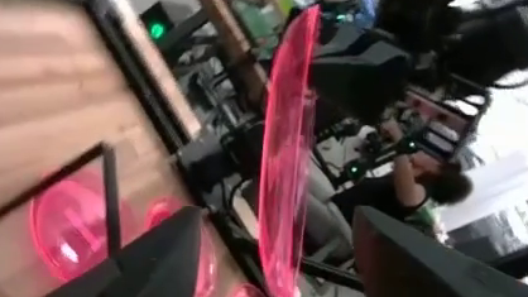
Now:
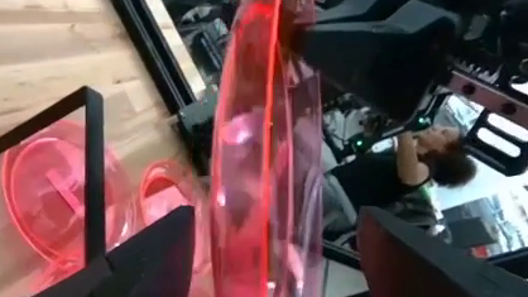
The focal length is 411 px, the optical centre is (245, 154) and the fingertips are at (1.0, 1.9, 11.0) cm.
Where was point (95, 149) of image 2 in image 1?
[112, 191]
